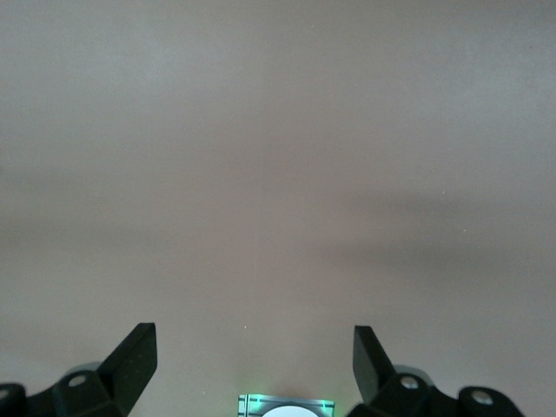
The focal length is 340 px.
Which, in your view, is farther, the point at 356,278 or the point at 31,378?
the point at 31,378

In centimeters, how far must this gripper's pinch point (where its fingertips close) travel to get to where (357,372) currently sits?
5.0

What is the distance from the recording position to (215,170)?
55.2 centimetres

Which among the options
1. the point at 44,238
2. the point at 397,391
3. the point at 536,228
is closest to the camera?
the point at 397,391

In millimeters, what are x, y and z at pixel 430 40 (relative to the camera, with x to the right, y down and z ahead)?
(221, -249, 490)

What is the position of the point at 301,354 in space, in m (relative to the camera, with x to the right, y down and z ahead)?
(0.041, 0.276, 0.637)

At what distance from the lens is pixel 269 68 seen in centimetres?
50.7

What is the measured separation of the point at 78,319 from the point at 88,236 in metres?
0.173

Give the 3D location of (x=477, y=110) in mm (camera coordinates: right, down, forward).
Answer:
(303, -153, 513)

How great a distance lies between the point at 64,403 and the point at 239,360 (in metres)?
0.598

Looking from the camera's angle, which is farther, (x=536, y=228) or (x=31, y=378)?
(x=31, y=378)

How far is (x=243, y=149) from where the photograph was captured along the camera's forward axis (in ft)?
1.775

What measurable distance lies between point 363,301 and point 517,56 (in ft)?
1.490

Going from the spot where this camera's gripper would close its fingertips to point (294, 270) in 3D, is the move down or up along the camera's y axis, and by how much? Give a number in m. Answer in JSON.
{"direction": "down", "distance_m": 0.047}

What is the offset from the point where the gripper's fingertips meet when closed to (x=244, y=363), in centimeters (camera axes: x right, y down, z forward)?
(-5.8, 23.8, 48.4)

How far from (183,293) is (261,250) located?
16.8 centimetres

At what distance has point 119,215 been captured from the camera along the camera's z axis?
57.8 centimetres

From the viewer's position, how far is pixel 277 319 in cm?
61.9

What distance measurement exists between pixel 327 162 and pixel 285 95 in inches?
4.88

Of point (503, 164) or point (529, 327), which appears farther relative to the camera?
point (529, 327)

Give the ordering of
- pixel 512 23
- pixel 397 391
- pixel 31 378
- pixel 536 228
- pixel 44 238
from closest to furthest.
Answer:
pixel 397 391, pixel 512 23, pixel 536 228, pixel 44 238, pixel 31 378

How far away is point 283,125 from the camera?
1.735ft

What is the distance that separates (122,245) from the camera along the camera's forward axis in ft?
1.945

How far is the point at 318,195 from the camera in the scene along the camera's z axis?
0.556 m

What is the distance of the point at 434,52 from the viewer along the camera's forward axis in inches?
19.45

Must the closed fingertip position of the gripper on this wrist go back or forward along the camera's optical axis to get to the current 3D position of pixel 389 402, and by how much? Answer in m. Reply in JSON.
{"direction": "back", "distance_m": 0.069}

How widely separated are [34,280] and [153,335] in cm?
62.0
